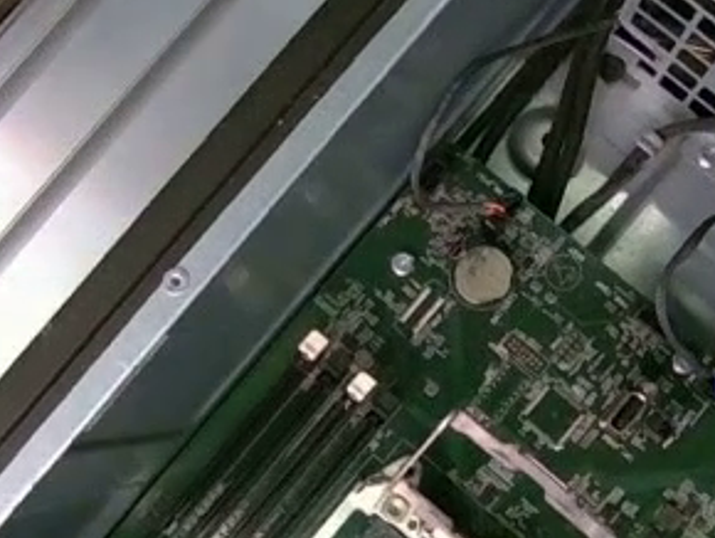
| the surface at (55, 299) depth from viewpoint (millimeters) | 371 |
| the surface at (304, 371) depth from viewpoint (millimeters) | 329 |
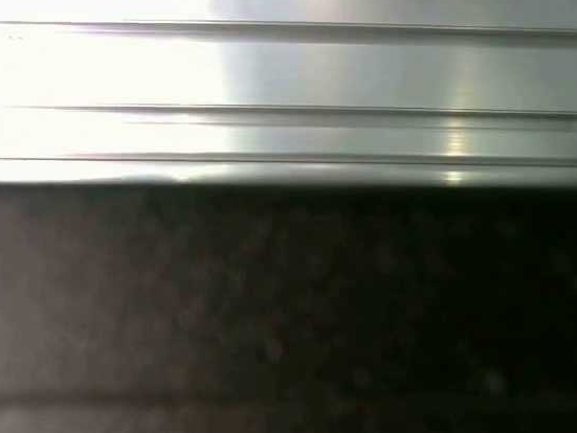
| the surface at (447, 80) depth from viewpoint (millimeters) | 193 |
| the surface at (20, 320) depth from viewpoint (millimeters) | 167 |
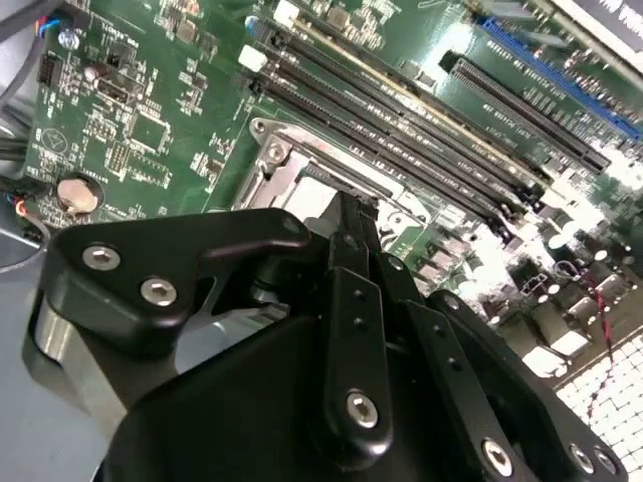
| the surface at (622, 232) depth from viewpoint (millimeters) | 210 |
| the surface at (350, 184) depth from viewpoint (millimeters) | 198 |
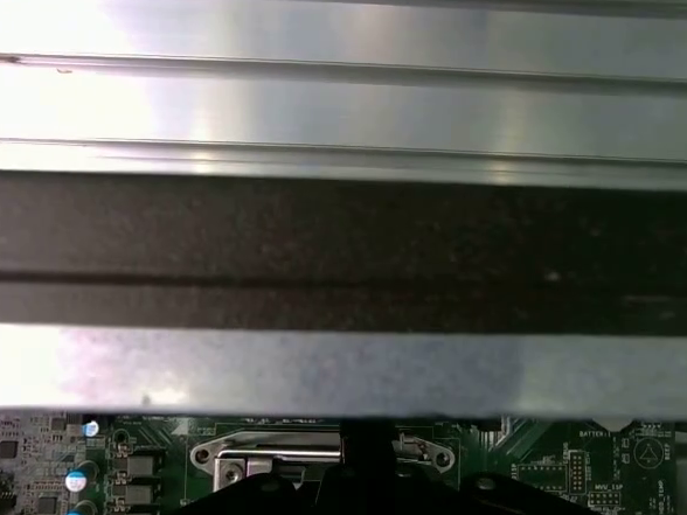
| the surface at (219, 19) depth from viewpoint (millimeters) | 215 |
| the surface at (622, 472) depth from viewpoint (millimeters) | 185 |
